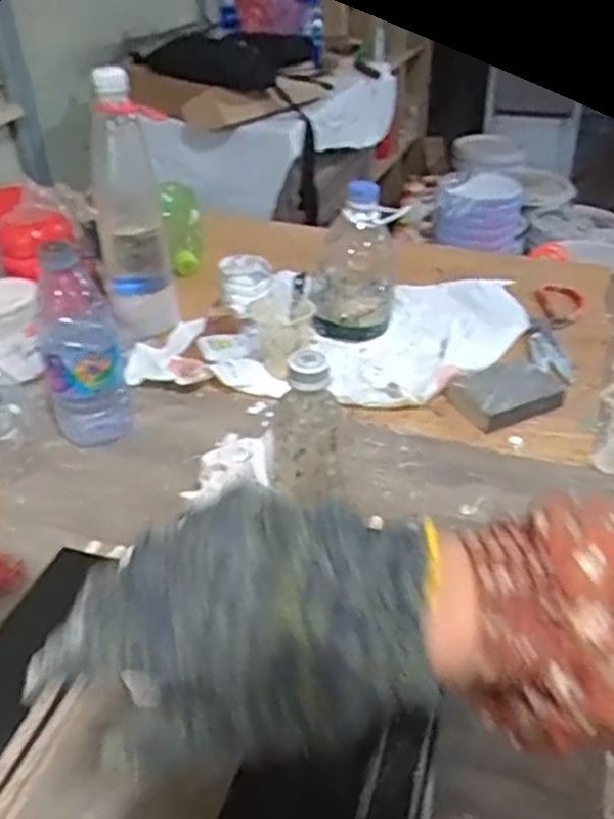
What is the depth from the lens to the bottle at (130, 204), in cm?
81.1
